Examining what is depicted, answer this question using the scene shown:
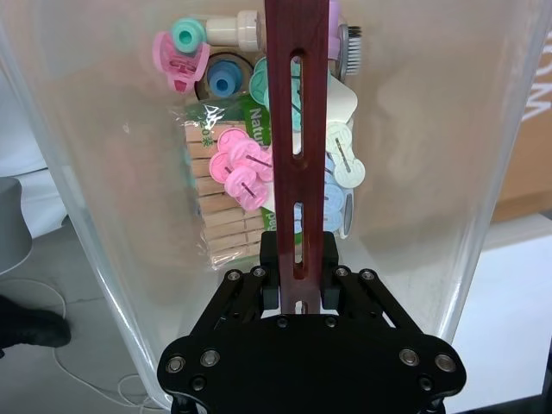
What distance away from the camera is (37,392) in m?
1.19

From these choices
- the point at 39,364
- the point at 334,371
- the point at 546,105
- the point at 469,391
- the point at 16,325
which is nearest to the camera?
the point at 334,371

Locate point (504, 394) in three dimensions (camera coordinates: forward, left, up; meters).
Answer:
(0.508, -0.348, -0.283)

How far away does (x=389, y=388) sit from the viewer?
0.10 metres

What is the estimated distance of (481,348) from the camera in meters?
0.46

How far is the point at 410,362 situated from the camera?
107mm

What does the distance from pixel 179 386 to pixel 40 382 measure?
1442mm

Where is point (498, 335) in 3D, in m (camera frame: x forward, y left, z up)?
(0.451, -0.303, -0.172)

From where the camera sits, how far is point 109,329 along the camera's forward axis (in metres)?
1.08

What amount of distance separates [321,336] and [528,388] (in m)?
0.58

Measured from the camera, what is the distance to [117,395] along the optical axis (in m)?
1.22

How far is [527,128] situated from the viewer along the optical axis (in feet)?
1.19

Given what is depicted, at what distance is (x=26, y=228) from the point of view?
1.269 feet

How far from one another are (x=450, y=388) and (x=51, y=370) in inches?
55.92

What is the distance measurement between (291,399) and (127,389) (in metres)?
1.37

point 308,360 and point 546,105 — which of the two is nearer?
point 308,360

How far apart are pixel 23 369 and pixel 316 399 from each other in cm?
144.2

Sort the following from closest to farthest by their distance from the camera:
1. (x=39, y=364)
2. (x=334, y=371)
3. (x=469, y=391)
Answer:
(x=334, y=371) → (x=469, y=391) → (x=39, y=364)

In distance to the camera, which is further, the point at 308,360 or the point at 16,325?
the point at 16,325

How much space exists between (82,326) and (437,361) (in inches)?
47.67

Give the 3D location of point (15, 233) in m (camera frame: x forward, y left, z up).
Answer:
(0.362, 0.280, -0.028)

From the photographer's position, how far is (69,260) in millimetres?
955
